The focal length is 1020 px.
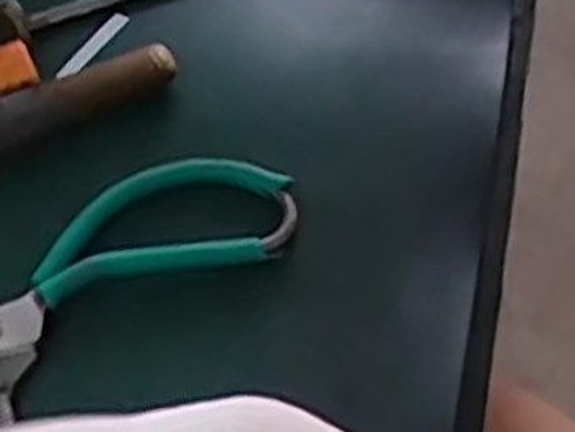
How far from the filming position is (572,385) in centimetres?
128.5

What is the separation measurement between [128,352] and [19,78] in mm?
135

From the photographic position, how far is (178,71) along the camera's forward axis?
0.442 m

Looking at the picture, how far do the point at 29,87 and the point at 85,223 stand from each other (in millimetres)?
73

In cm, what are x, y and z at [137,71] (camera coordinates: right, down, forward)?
(-6.3, -6.1, 43.2)

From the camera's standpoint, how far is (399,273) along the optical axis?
0.388m

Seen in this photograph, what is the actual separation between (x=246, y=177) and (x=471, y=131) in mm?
102

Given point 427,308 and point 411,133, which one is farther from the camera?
point 411,133

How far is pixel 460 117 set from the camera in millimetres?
436

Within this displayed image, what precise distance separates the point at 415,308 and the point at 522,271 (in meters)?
1.048

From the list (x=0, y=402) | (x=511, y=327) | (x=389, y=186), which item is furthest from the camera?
(x=511, y=327)

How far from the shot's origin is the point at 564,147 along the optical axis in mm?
1624

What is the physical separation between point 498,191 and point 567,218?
46.60 inches

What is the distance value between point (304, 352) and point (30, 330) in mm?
96

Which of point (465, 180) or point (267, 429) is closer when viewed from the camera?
point (267, 429)

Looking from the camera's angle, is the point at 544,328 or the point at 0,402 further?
the point at 544,328

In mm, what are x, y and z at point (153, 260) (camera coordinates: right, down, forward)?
(-49, 16, 380)

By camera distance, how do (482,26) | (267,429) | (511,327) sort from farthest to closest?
(511,327), (482,26), (267,429)

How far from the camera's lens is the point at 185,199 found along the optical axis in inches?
15.53

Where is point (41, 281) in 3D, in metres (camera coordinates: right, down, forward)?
(-0.088, 0.023, 0.375)

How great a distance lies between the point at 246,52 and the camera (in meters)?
0.451

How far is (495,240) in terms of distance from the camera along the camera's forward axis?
0.404 metres

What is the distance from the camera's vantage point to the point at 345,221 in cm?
39.8
